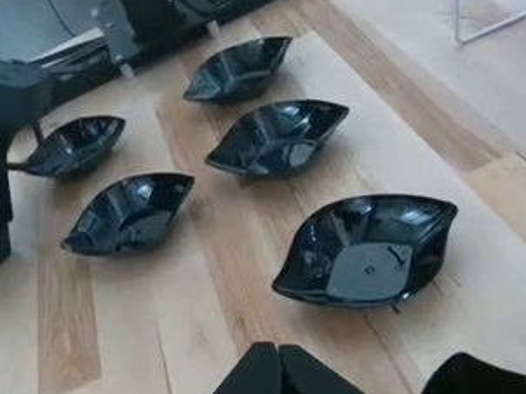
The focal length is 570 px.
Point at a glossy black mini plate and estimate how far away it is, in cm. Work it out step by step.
Position in the image: (364, 258)
Endpoints: (291, 245), (443, 256)
Span in the image = √((443 − 291)² + (256 − 245)²) = 152 px
Actual span ≈ 8.4 cm
Depth = focal length × actual span / span in the image = 570 × 8.4 / 152 = 31.5 cm
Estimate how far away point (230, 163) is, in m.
0.421
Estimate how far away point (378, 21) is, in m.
0.514
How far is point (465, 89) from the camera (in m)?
0.412
